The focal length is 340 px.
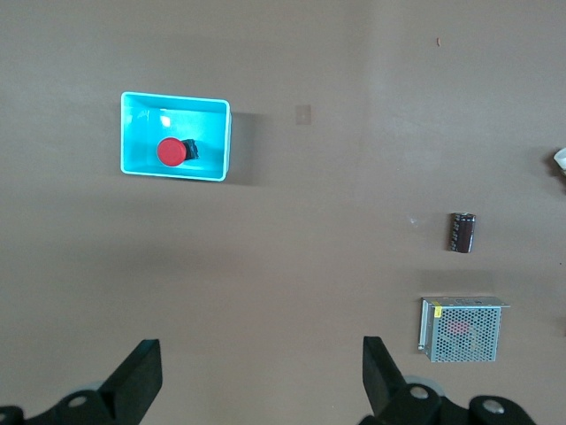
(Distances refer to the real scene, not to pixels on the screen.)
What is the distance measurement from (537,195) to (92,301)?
2.508ft

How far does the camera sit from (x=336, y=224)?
1.843 feet

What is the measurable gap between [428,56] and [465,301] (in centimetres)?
39.8

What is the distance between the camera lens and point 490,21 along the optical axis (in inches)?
20.00

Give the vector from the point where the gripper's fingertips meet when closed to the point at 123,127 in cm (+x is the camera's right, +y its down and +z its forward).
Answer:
(-21.2, -18.4, 30.2)

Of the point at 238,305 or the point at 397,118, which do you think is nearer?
the point at 397,118

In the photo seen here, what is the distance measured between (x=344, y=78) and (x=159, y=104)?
28.2 centimetres

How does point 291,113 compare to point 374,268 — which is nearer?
point 291,113

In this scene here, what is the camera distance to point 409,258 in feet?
1.884

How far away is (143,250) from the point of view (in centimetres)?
56.5

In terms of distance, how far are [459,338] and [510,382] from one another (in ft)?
0.591

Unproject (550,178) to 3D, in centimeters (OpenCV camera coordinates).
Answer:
(43.0, -6.2, 55.2)

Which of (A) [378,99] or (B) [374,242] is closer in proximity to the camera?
(A) [378,99]

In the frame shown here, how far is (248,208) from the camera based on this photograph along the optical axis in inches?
21.85

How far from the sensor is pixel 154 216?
55.5cm

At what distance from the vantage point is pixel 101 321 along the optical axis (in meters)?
0.588

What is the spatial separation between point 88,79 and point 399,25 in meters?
0.475

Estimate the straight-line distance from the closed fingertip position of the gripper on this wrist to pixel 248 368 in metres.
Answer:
0.493

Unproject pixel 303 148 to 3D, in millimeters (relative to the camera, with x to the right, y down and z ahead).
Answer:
(28, -107, 539)

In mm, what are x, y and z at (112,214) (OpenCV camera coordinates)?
(-281, -3, 554)

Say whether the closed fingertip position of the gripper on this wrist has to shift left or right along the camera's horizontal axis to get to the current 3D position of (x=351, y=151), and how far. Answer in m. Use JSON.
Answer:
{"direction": "right", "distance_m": 0.114}

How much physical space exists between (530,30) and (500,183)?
9.06 inches

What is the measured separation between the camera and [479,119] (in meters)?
0.534

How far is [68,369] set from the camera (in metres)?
0.603

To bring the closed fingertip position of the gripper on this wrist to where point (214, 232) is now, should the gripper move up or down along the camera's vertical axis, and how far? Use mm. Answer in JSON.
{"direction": "up", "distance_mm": 36}
